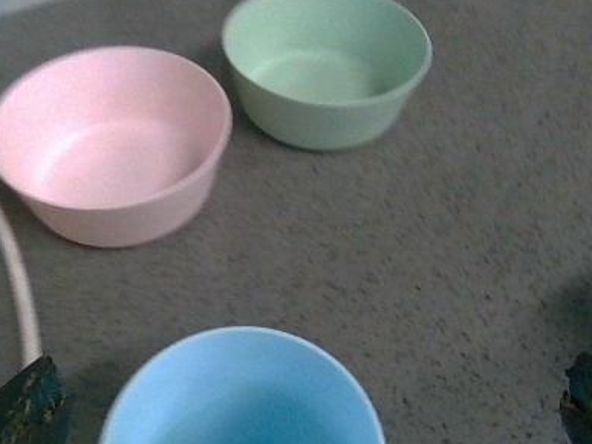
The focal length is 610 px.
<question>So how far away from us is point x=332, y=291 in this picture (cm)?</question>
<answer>29.5</answer>
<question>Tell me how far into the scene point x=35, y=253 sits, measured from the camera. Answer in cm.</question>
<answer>29.5</answer>
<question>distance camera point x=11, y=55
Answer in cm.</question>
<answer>39.9</answer>
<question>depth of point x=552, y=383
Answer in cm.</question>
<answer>27.2</answer>
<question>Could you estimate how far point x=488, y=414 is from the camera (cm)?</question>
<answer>26.1</answer>
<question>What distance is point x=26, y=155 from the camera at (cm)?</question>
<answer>30.6</answer>
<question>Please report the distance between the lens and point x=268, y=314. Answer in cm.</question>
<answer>28.4</answer>
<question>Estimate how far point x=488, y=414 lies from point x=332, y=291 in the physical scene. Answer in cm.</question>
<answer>8.6</answer>
